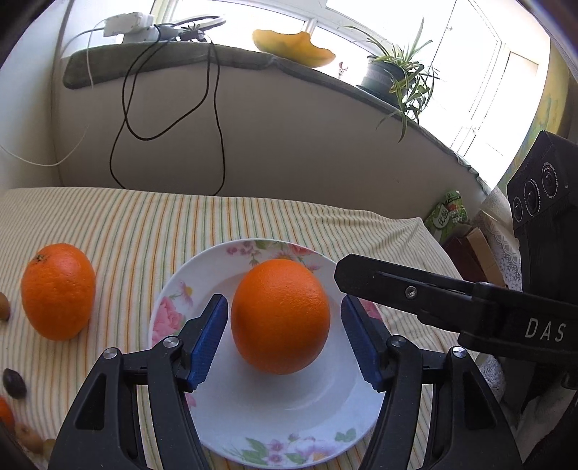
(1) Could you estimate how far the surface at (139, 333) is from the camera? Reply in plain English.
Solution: Measured from the camera, the surface at (139, 333) is 12.8 centimetres away.
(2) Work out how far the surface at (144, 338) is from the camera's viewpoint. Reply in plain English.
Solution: From the viewpoint of this photo, the surface at (144, 338) is 12.8 centimetres away.
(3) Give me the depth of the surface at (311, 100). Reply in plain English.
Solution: In camera coordinates, the surface at (311, 100) has a depth of 36.7 centimetres.
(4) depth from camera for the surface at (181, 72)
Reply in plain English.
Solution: Seen from the camera, the surface at (181, 72) lies at a depth of 26.3 centimetres.
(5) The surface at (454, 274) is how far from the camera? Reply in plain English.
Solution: Along the camera's viewing axis, the surface at (454, 274) is 31.0 centimetres out.
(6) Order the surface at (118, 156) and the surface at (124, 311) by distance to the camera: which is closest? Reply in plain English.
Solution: Between the surface at (118, 156) and the surface at (124, 311), the one that comes first in depth is the surface at (124, 311).
